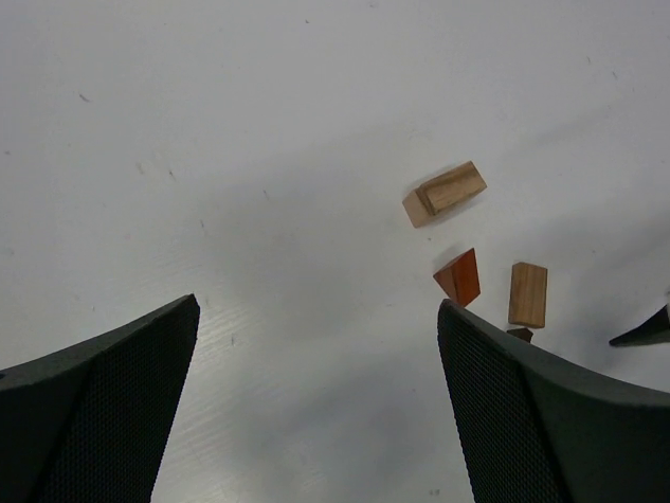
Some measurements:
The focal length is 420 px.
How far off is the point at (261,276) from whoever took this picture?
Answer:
36.4 cm
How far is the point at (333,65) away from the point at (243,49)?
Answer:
9.4 cm
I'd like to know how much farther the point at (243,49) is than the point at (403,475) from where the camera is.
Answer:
7.9 cm
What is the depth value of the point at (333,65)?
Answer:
43.6 cm
